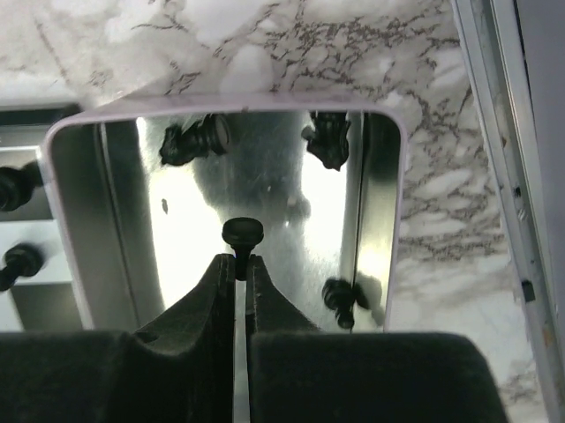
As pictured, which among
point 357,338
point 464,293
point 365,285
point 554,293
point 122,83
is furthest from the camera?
point 554,293

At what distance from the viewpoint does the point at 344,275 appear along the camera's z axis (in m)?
0.195

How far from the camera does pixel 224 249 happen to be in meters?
0.187

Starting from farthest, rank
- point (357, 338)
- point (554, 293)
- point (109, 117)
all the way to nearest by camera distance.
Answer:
point (554, 293), point (109, 117), point (357, 338)

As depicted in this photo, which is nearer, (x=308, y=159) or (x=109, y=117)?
(x=109, y=117)

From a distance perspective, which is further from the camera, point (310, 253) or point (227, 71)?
point (310, 253)

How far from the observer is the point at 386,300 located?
167 millimetres

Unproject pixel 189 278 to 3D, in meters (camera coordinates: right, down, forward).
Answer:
(-0.047, 0.034, 0.191)

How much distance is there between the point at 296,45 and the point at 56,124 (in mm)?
96

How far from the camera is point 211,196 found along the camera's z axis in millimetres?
176

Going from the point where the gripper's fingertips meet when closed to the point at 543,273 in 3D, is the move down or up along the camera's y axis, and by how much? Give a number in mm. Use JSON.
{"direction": "down", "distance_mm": 21}

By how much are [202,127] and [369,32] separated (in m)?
0.076

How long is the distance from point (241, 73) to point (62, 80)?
0.245 feet

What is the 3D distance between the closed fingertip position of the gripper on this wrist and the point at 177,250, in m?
0.052

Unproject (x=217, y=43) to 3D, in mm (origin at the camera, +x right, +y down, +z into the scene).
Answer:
(-26, -67, 152)

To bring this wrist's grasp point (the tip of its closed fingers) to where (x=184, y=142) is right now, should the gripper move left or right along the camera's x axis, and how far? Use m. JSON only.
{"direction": "left", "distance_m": 0.024}

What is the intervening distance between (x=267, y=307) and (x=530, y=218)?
232 mm

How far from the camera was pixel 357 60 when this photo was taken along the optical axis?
0.158 metres

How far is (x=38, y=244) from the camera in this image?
163mm

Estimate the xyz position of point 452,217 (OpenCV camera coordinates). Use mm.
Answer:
(81, 3, 189)

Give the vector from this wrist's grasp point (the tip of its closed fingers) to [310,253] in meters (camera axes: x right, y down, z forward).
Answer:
(0.029, 0.001, 0.041)

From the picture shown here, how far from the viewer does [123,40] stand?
0.149 metres

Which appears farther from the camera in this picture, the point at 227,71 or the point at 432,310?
the point at 432,310

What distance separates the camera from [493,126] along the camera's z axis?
22.4 cm

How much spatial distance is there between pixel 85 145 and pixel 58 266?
60 millimetres

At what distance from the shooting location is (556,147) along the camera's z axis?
21.5 cm

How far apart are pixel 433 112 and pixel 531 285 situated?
168 mm
